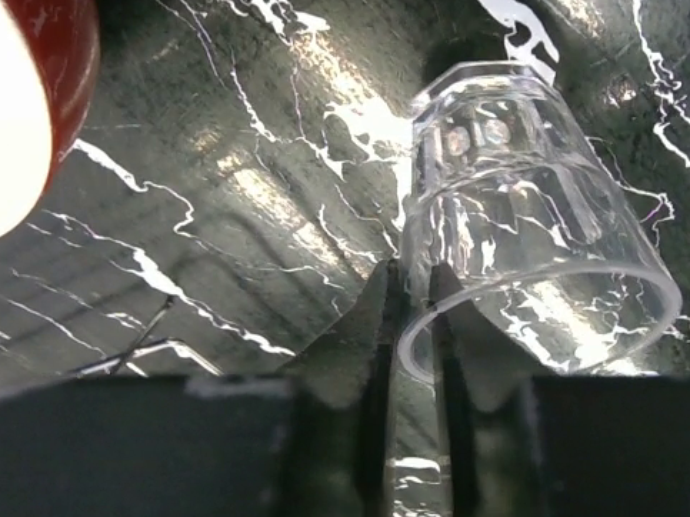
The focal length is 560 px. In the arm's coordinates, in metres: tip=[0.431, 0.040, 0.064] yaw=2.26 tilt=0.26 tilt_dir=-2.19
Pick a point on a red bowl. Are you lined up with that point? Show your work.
Red bowl: at (29, 14)
Spot straight below the gripper: (429, 166)
Error right in the image ≈ -0.072 m
Error up in the image ≈ 0.071 m
Image right, in the arm's axes = (cos(yaw), sin(yaw)) = (cos(2.26), sin(2.26)) = (-0.636, 0.772)
Image up, in the arm's axes = (-sin(yaw), cos(yaw)) = (-0.772, -0.636)
Move = error right × image right + error up × image up = -0.072 × (-0.636, 0.772) + 0.071 × (-0.772, -0.636) = (-0.009, -0.101) m
Target = tip + move = (0.431, 0.040) + (-0.009, -0.101) = (0.422, -0.061) m
Distance to move = √((-0.009)² + (-0.101)²) = 0.101 m
Lined up (within 0.02 m)? 0.101 ≥ 0.02, so no
